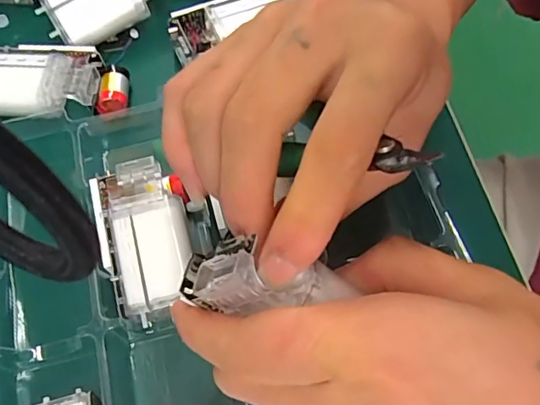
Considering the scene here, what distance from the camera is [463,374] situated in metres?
0.128

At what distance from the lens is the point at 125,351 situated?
237mm

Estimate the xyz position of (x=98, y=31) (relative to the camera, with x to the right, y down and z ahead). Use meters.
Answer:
(-0.106, -0.105, 0.314)

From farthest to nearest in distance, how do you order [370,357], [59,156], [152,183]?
[59,156] > [152,183] > [370,357]

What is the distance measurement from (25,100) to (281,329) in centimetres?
23.3

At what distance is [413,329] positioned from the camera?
0.134m

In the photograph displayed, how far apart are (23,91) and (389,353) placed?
0.869 feet

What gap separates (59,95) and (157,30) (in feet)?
0.277

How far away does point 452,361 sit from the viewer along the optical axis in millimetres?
129

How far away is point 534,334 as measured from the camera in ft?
0.447

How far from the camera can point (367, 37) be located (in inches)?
6.10

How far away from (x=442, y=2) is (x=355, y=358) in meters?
0.182

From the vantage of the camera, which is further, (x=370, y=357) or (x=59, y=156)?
(x=59, y=156)

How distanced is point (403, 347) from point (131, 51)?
276 mm

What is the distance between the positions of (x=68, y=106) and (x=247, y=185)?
19.2 centimetres

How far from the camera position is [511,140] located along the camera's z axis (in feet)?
1.661

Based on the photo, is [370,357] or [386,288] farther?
[386,288]

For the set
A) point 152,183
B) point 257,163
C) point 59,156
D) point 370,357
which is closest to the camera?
point 370,357

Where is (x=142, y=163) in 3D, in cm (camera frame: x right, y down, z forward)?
(-6.6, -2.0, 26.1)

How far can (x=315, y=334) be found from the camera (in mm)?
139

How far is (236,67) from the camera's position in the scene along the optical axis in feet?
0.536

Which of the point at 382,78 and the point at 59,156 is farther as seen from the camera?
the point at 59,156

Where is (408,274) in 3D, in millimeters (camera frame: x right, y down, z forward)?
(44, 23, 160)
